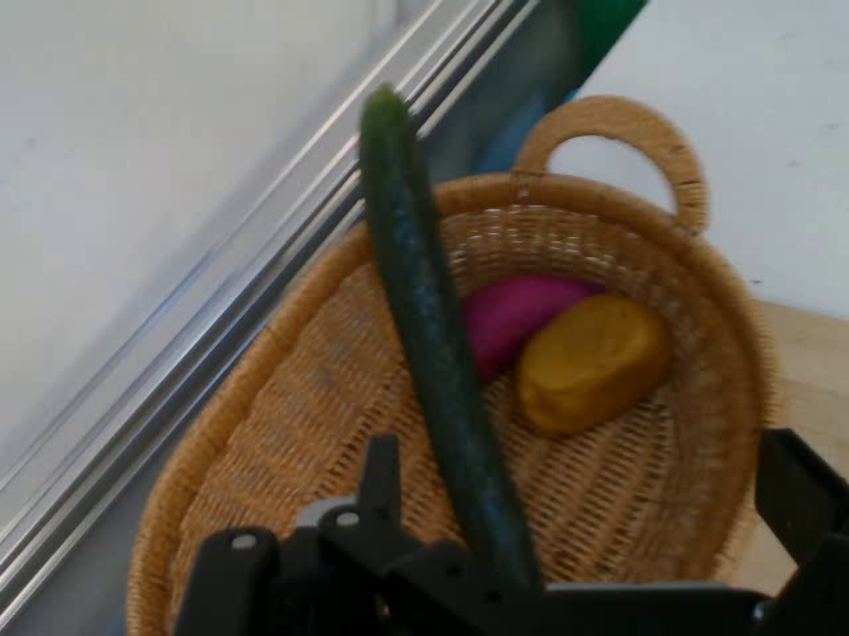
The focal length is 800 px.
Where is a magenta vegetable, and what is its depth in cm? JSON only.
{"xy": [512, 318], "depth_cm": 45.0}
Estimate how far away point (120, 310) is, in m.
0.572
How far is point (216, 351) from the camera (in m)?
0.583
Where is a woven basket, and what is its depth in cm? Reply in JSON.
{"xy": [742, 349], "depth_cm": 40.2}
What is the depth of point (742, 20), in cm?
60.1
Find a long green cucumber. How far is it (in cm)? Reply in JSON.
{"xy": [431, 359], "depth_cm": 41.4}
